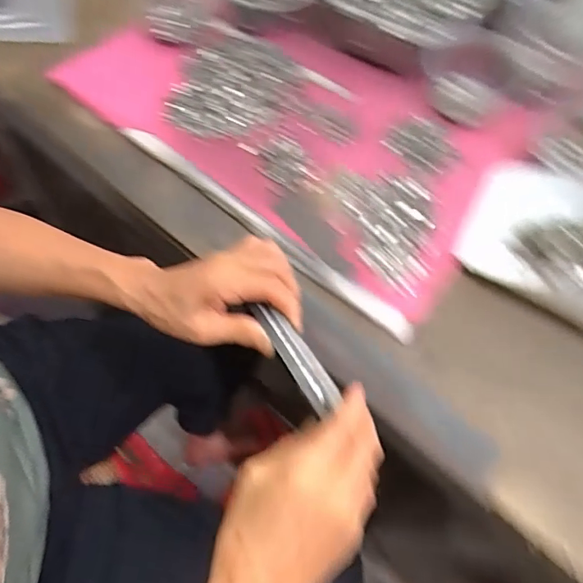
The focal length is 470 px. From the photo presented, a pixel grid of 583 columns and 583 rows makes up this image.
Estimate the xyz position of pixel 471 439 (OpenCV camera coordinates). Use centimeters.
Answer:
(14.6, 11.9, 42.4)

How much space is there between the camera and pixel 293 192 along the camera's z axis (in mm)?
519

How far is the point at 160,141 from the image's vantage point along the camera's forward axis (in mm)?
527

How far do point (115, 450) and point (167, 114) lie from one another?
1.462 ft

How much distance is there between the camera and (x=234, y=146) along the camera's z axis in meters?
0.533

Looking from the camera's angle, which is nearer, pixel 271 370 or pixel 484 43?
pixel 484 43

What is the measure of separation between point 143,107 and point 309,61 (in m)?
0.232

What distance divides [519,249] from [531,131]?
0.161 m

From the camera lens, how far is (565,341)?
0.474 meters

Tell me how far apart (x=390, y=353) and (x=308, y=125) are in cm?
28.6

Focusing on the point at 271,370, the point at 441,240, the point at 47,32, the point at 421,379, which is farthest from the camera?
the point at 271,370

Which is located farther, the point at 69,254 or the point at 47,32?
the point at 47,32

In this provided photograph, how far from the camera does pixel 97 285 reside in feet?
1.243

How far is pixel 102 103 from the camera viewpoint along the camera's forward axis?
553mm

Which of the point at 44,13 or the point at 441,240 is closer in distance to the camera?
the point at 441,240

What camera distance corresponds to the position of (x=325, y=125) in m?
0.566

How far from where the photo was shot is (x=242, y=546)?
0.273 metres

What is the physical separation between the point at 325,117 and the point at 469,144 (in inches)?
6.75

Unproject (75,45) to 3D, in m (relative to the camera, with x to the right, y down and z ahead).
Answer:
(-0.296, -0.337, 0.592)

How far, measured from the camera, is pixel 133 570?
0.472m

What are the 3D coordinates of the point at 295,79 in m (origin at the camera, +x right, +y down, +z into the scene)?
(0.005, -0.271, 0.586)

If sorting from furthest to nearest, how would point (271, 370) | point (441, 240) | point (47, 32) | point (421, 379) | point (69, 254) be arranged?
point (271, 370)
point (47, 32)
point (441, 240)
point (421, 379)
point (69, 254)

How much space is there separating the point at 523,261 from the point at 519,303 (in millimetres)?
47
